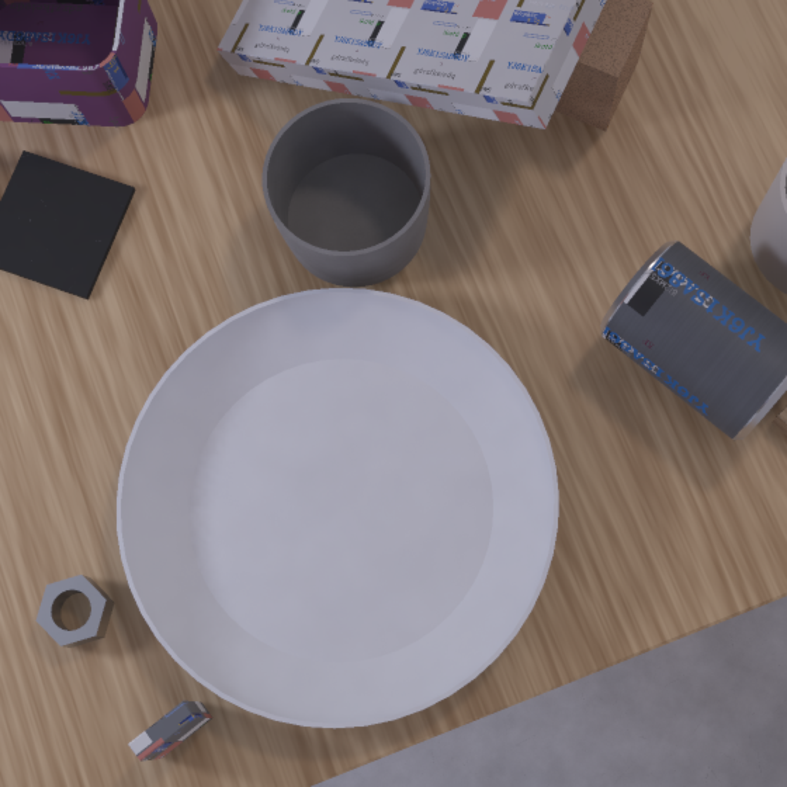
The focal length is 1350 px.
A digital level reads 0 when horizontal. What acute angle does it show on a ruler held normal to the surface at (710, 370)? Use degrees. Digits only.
52
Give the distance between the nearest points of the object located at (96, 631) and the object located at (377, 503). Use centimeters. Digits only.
2
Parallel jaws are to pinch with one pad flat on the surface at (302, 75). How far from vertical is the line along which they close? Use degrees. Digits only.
90
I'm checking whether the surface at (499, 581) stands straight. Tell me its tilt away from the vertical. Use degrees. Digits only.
59
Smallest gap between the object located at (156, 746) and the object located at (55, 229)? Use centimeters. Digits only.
27
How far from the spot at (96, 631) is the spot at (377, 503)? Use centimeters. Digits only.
19
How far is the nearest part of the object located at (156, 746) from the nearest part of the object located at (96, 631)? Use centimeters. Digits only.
7
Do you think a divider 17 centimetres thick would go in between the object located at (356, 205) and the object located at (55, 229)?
No.
